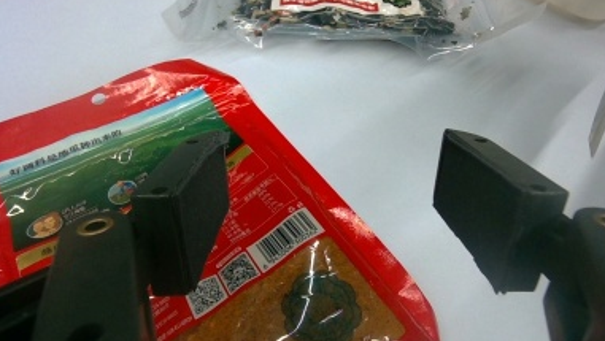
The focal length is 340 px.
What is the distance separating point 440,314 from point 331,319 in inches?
2.27

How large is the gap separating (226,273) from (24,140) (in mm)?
137

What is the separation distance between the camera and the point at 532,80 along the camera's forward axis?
0.252 m

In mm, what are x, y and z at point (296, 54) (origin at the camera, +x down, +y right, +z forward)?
(-86, -5, 254)

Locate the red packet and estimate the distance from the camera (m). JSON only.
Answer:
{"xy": [280, 205], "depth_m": 0.157}

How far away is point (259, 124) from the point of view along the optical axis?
0.200 m

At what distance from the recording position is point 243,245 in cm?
14.7

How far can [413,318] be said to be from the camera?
13.1 centimetres

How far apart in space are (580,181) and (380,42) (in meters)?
0.165

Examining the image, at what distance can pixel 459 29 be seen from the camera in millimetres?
260

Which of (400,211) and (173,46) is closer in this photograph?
(400,211)

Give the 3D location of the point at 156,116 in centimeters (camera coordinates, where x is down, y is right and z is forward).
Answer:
(-3.1, -8.4, 20.0)

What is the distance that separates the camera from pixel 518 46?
27.7 centimetres

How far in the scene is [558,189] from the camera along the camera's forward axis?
0.234 ft

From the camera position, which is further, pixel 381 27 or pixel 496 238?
pixel 381 27

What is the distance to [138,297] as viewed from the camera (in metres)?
0.056

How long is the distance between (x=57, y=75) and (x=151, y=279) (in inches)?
8.49

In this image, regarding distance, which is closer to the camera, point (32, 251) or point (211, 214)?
point (211, 214)
